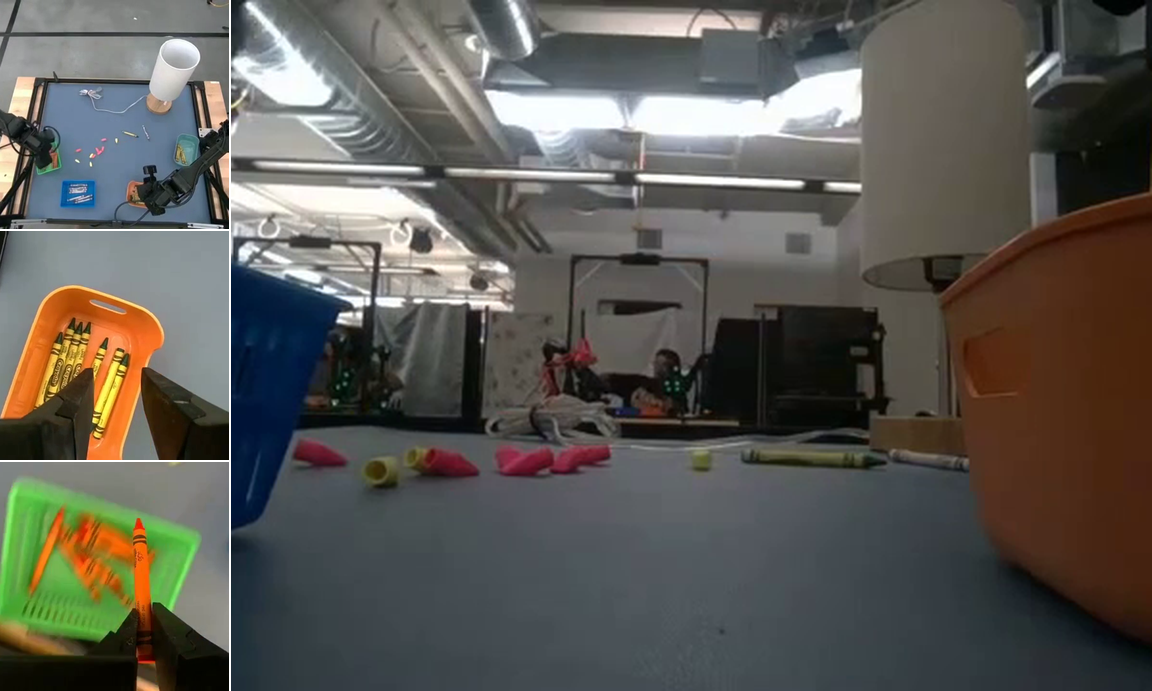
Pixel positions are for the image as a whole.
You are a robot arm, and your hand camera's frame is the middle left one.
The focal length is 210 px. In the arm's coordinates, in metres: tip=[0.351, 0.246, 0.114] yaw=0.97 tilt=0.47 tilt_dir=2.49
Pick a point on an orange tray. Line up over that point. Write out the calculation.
Orange tray: pixel (140, 342)
Where the gripper would land: (106, 373)
Error right in the image ≈ 0.034 m
Error up in the image ≈ 0.030 m
Image right, in the arm's axes = (cos(yaw), sin(yaw)) = (cos(0.97), sin(0.97)) = (0.565, 0.825)
Image up, in the arm's axes = (-sin(yaw), cos(yaw)) = (-0.825, 0.565)
Move = error right × image right + error up × image up = 0.034 × (0.565, 0.825) + 0.030 × (-0.825, 0.565) = (-0.006, 0.045) m
Target = tip + move = (0.351, 0.246) + (-0.006, 0.045) = (0.345, 0.291) m
Length of the move = √((-0.006)² + 0.045²) = 0.045 m
Already lined up (within 0.02 m)? 0.045 ≥ 0.02, so no
